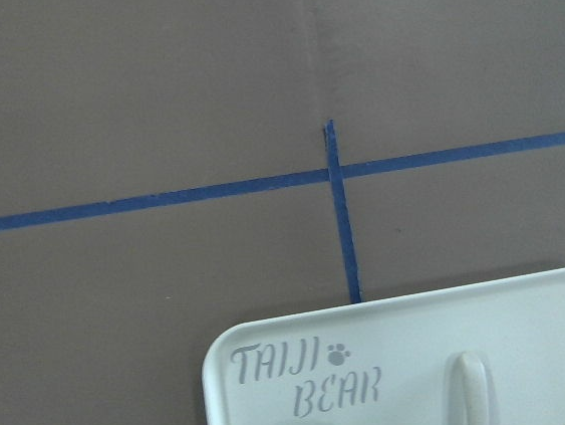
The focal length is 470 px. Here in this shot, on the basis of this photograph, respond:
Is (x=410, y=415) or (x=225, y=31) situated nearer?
(x=410, y=415)

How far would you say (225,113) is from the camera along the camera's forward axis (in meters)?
0.352

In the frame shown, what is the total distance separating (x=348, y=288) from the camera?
13.62 inches

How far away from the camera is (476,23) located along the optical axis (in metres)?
0.377

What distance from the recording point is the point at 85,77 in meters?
0.346

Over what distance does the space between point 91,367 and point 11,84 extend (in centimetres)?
21.1

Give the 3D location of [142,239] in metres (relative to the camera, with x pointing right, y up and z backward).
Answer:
(-0.101, -0.020, -0.337)

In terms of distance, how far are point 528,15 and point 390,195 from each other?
0.192 m

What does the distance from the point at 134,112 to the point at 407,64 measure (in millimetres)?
213

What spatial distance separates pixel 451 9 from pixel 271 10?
0.145m

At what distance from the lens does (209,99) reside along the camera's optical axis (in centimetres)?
35.2

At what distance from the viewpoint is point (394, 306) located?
0.344 m

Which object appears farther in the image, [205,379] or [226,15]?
[226,15]

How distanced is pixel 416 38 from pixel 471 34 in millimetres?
45

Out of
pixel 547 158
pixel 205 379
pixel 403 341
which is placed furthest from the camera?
pixel 547 158

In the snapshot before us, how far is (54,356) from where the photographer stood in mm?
324

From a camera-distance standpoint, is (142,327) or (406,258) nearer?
(142,327)

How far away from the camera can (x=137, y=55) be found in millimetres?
351

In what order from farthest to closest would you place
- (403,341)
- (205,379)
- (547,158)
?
(547,158), (403,341), (205,379)

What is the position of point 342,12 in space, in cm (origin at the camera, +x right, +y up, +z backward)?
(4.7, 15.7, -36.8)

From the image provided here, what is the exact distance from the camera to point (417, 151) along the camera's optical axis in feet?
1.185

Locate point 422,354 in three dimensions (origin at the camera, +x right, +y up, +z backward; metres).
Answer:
(0.104, -0.104, -0.343)

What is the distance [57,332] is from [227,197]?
0.496ft
